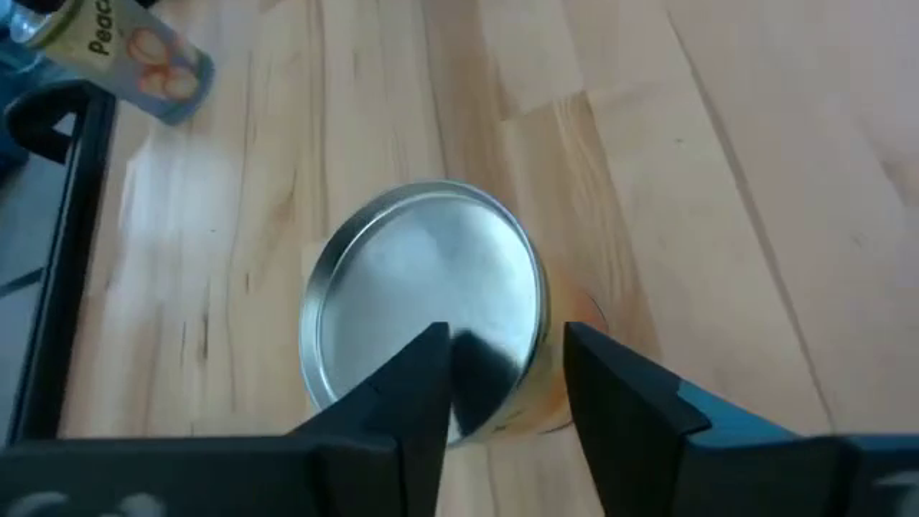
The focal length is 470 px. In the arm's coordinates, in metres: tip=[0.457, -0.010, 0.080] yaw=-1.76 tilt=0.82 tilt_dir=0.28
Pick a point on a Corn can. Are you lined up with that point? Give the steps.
Corn can: at (424, 293)
Where the gripper would land, going straight down: (507, 344)
Offset right in the image ≈ -0.013 m
Offset up in the image ≈ 0.010 m
Image right, in the arm's axes = (cos(yaw), sin(yaw)) = (cos(-1.76), sin(-1.76)) = (-0.188, -0.982)
Image up, in the arm's axes = (-sin(yaw), cos(yaw)) = (0.982, -0.188)
Move = offset right × image right + offset up × image up = -0.013 × (-0.188, -0.982) + 0.010 × (0.982, -0.188) = (0.012, 0.011) m
Target = tip + move = (0.457, -0.010) + (0.012, 0.011) = (0.469, 0.001) m
Distance to move = √(0.012² + 0.011²) = 0.016 m
Lined up (within 0.02 m)? 0.016 < 0.02, so yes
